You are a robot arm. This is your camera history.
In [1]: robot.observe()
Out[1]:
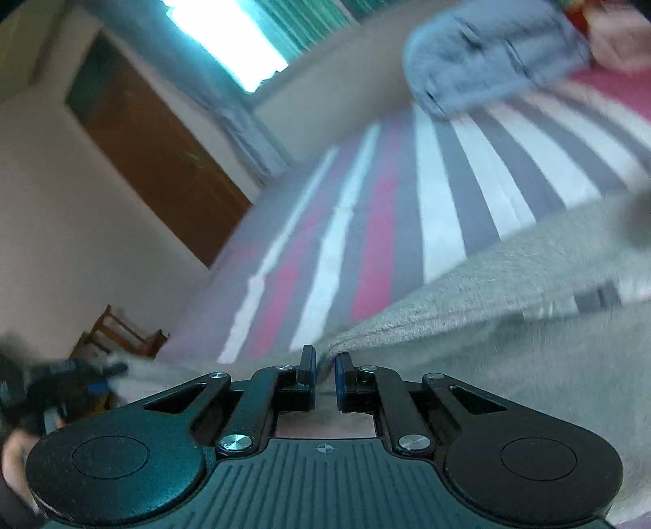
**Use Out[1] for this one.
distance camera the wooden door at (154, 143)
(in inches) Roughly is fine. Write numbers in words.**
seventy inches

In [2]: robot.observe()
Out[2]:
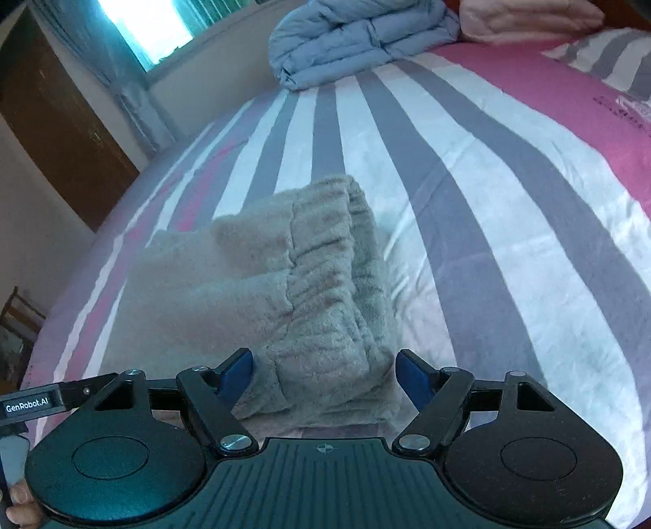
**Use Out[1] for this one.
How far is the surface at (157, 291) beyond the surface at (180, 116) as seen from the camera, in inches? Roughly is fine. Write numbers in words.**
nineteen inches

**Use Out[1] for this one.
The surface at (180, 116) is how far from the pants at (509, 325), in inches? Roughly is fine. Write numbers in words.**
eighty-five inches

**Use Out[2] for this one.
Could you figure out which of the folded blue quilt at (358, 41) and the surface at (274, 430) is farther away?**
the folded blue quilt at (358, 41)

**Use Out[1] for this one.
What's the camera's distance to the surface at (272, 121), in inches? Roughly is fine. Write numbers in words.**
sixty-two inches

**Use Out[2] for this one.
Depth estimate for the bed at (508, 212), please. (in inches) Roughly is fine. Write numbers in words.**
nine inches

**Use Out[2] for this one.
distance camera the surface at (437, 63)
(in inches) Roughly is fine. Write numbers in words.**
twenty inches

